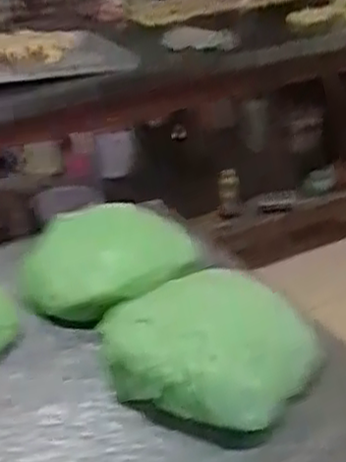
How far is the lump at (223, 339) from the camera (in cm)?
89.6
